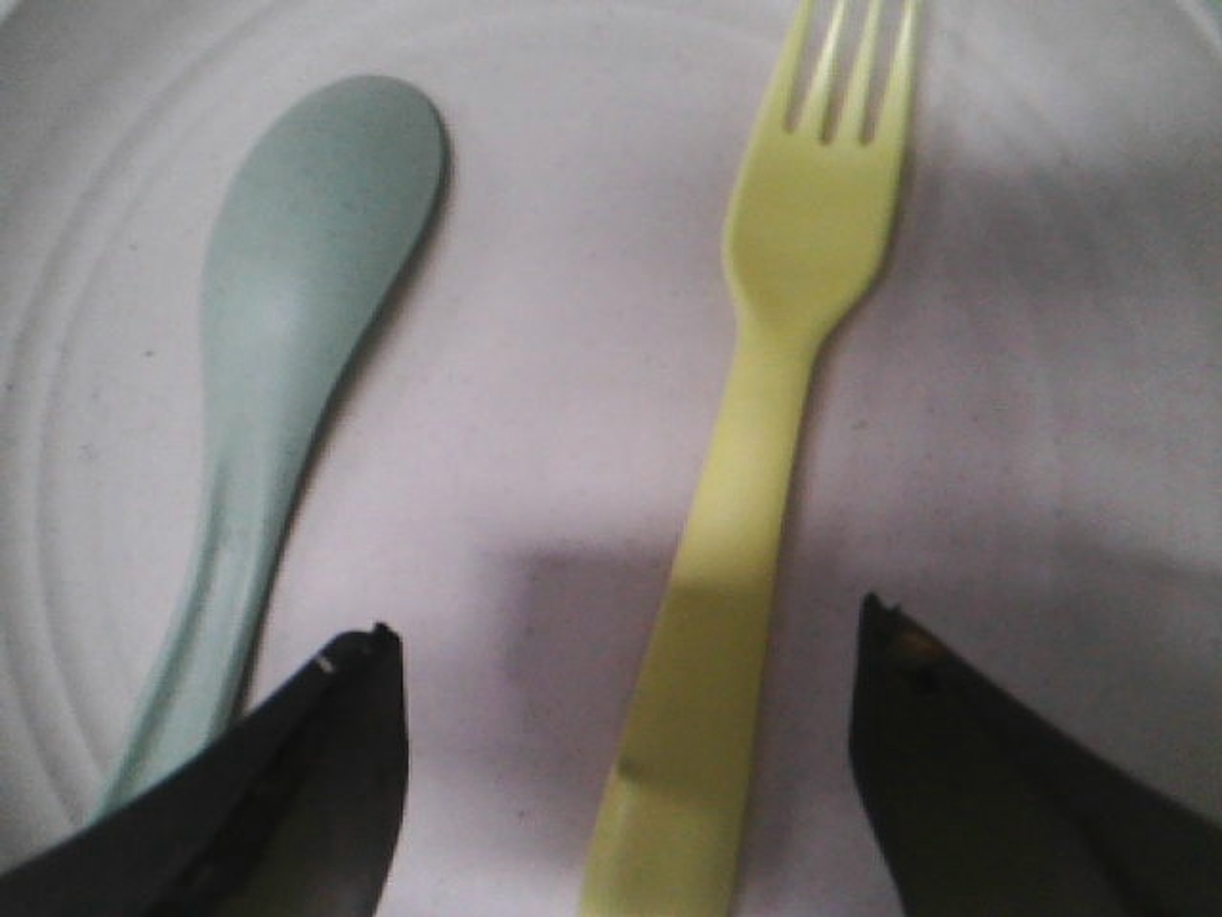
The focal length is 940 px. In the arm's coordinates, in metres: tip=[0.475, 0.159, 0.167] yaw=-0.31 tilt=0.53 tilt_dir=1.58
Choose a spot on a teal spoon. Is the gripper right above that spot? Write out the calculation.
Teal spoon: at (287, 381)
Where the gripper would land: (661, 670)
Error right in the image ≈ -0.057 m
Error up in the image ≈ 0.046 m
Image right, in the arm's axes = (cos(yaw), sin(yaw)) = (cos(-0.31), sin(-0.31)) = (0.952, -0.305)
Image up, in the arm's axes = (-sin(yaw), cos(yaw)) = (0.305, 0.952)
Move = error right * image right + error up * image up = -0.057 * (0.952, -0.305) + 0.046 * (0.305, 0.952) = (-0.040, 0.061) m
Goal = tip + move = (0.475, 0.159) + (-0.040, 0.061) = (0.435, 0.220) m
Distance to move = sqrt((-0.040)^2 + 0.061^2) = 0.073 m
Lined up (within 0.02 m)? 0.073 >= 0.02, so no
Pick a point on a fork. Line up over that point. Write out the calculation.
Fork: at (764, 440)
Where the gripper would land: (661, 670)
Error right in the image ≈ 0.017 m
Error up in the image ≈ 0.035 m
Image right, in the arm's axes = (cos(yaw), sin(yaw)) = (cos(-0.31), sin(-0.31)) = (0.952, -0.305)
Image up, in the arm's axes = (-sin(yaw), cos(yaw)) = (0.305, 0.952)
Move = error right * image right + error up * image up = 0.017 * (0.952, -0.305) + 0.035 * (0.305, 0.952) = (0.027, 0.028) m
Goal = tip + move = (0.475, 0.159) + (0.027, 0.028) = (0.502, 0.187) m
Distance to move = sqrt(0.027^2 + 0.028^2) = 0.039 m
Lined up before the move (within 0.02 m)? 0.039 >= 0.02, so no
